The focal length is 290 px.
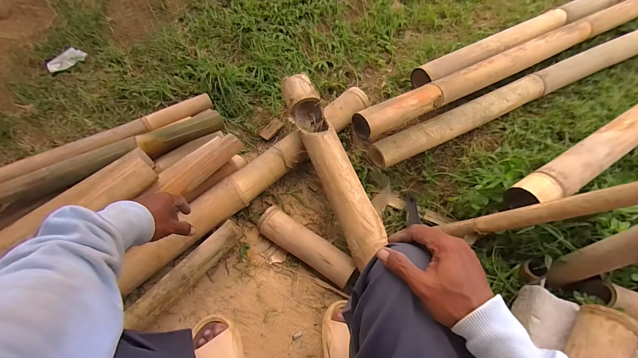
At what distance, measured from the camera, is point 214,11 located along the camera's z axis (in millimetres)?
1067

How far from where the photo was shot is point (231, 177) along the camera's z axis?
0.73 meters

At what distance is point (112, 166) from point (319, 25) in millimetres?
820

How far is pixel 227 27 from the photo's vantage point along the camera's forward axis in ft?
3.39

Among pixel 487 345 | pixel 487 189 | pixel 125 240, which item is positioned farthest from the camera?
pixel 487 189

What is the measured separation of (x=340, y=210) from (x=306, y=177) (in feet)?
0.73

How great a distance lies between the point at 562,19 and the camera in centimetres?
98.0

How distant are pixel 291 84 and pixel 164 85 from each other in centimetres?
45.6

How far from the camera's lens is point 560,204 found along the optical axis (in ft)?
1.75

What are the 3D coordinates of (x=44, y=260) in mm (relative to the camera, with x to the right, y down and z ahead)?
(-263, 79, 280)

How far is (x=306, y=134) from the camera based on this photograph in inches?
28.81

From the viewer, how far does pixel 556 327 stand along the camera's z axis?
0.59 m

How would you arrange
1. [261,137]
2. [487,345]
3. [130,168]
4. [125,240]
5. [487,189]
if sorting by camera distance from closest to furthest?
[487,345], [125,240], [130,168], [487,189], [261,137]

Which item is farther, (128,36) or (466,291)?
(128,36)

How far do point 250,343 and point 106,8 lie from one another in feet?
4.04

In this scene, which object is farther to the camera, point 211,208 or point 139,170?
point 211,208

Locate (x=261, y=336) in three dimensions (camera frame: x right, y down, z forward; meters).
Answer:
(-0.128, 0.353, 0.652)

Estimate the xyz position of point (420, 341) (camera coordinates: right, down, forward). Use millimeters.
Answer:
(107, 173, 310)

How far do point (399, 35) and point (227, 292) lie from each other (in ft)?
3.58

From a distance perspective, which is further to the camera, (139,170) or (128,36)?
(128,36)

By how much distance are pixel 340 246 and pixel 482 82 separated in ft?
1.99

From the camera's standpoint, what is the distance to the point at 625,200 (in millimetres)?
473

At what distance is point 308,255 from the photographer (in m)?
0.71
